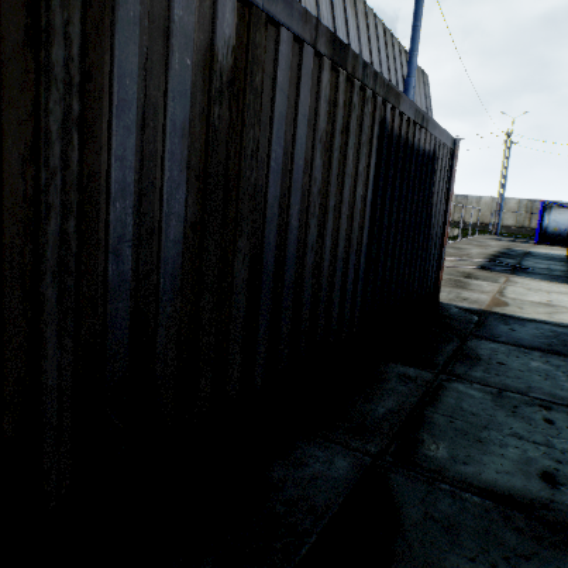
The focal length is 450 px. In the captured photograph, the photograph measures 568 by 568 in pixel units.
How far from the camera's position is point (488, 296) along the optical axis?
9936 mm

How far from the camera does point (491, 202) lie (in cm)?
4628

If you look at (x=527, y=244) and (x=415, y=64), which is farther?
(x=527, y=244)

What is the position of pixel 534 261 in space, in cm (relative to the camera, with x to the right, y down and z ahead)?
(1045, -100, 1876)

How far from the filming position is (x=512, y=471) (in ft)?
10.8

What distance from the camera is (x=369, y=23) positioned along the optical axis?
21.3m

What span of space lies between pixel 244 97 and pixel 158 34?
26.1 inches

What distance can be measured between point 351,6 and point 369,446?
20.9 metres

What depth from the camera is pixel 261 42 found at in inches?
98.6

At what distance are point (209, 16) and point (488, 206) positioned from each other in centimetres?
4979

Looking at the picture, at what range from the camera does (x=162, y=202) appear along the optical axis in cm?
209

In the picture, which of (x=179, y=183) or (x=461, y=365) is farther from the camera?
(x=461, y=365)

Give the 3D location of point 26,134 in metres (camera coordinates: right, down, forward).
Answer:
(-0.88, -0.52, 1.51)

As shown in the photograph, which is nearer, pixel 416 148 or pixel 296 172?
pixel 296 172

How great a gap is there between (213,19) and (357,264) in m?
2.79

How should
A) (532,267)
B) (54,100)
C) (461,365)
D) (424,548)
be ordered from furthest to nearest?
1. (532,267)
2. (461,365)
3. (424,548)
4. (54,100)

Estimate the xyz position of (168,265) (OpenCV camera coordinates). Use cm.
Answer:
(-56, -10, 218)

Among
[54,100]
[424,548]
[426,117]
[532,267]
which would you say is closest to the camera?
[54,100]

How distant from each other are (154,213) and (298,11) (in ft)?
5.57

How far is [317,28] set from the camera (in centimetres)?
300

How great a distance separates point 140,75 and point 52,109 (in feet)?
1.45

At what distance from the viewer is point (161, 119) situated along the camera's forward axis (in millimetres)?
2004

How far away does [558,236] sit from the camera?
29545 mm
